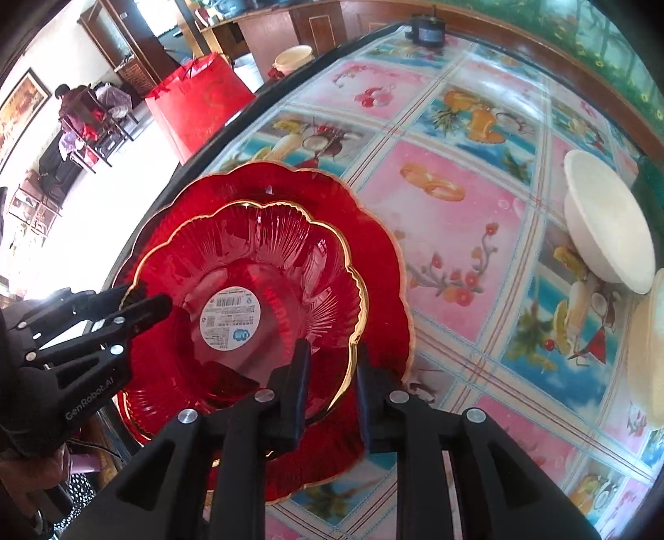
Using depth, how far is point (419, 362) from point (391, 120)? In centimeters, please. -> 21
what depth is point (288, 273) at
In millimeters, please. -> 157
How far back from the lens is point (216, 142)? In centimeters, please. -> 23
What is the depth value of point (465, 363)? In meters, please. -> 0.13
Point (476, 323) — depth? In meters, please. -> 0.14
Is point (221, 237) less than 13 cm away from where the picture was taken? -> no
